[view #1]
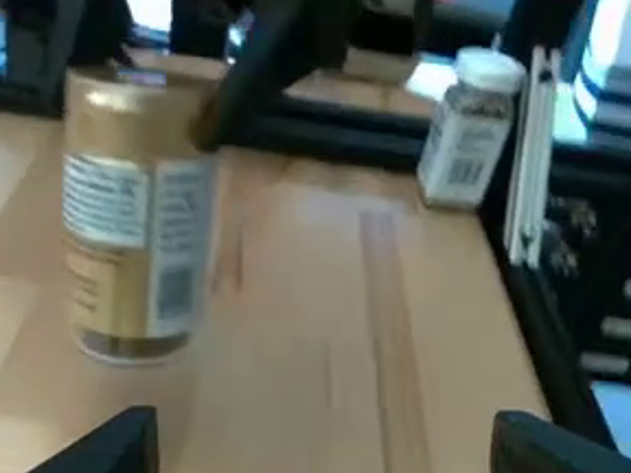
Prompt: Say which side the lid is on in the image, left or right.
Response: Right

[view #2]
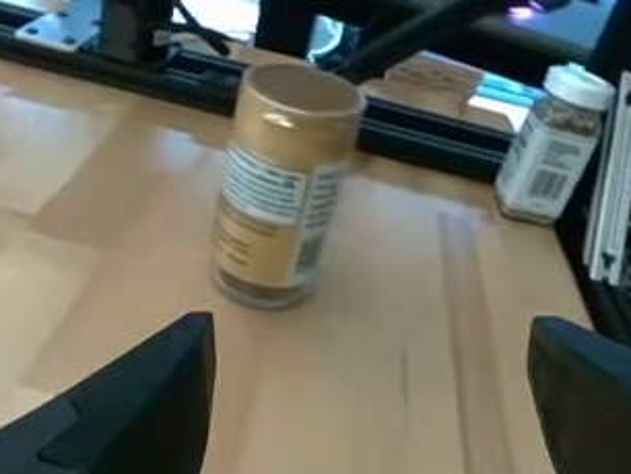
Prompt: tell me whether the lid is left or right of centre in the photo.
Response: Right

